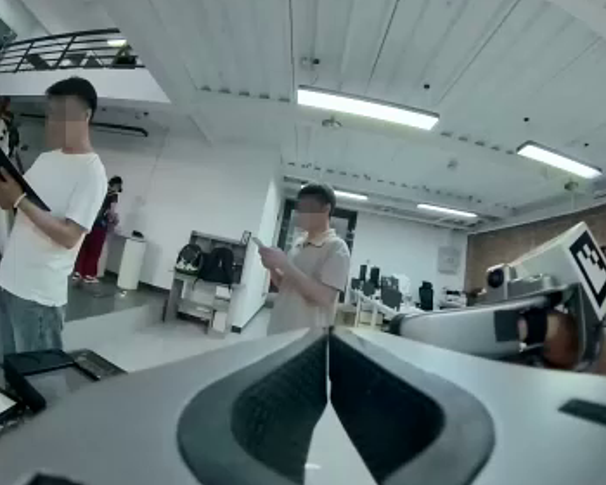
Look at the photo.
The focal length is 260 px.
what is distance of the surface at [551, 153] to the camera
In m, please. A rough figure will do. 1.8
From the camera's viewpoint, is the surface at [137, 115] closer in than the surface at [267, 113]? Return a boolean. false
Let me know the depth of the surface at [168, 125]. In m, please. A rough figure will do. 3.6
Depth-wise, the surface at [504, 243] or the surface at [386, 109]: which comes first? surface at [386, 109]
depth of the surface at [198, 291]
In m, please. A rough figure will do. 3.6
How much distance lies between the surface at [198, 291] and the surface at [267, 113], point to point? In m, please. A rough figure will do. 2.5
